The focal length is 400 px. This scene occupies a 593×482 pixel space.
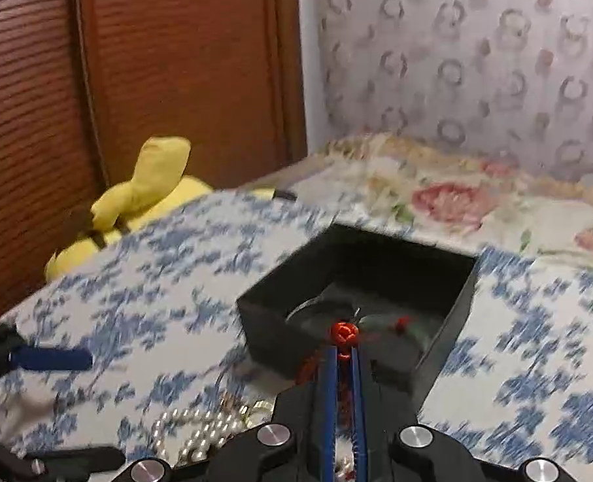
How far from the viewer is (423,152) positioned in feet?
4.640

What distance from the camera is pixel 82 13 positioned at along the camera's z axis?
0.727 metres

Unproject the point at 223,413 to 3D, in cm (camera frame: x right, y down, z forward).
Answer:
(-5.1, 11.2, 24.7)

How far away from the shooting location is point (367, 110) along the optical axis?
2.243m

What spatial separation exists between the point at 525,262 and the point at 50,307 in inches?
19.66

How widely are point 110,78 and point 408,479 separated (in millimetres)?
1022

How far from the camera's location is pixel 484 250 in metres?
0.381

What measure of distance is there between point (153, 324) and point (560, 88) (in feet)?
6.688

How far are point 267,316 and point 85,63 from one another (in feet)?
2.819

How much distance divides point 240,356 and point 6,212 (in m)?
0.779

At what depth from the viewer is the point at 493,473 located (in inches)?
2.56

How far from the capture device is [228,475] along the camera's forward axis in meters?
0.067

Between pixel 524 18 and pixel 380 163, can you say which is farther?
pixel 524 18

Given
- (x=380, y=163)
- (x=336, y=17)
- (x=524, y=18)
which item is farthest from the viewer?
(x=336, y=17)

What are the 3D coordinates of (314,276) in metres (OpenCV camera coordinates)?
(0.014, 0.029, 0.332)

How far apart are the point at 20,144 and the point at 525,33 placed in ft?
6.761

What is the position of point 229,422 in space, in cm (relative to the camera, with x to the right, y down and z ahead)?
(-4.5, 11.5, 23.8)

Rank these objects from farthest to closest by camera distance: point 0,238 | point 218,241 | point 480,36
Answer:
point 480,36, point 0,238, point 218,241

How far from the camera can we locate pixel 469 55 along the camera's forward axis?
1.766 m

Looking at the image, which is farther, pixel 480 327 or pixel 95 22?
pixel 95 22

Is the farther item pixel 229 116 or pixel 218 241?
pixel 229 116

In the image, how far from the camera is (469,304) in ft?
0.920

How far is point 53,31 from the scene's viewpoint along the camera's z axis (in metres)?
0.718
